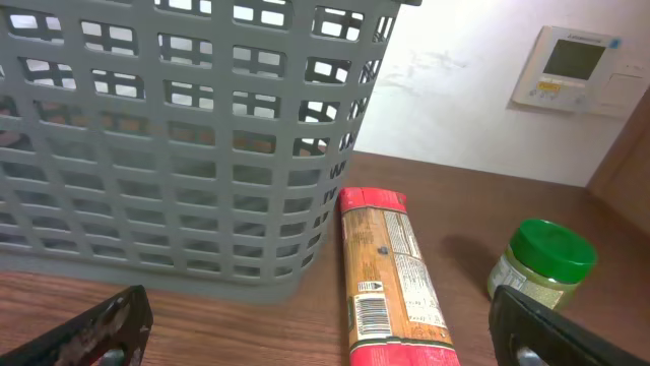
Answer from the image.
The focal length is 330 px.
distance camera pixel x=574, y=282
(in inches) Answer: 11.5 inches
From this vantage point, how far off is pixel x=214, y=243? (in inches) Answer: 10.0 inches
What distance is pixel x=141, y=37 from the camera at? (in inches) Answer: 6.2 inches
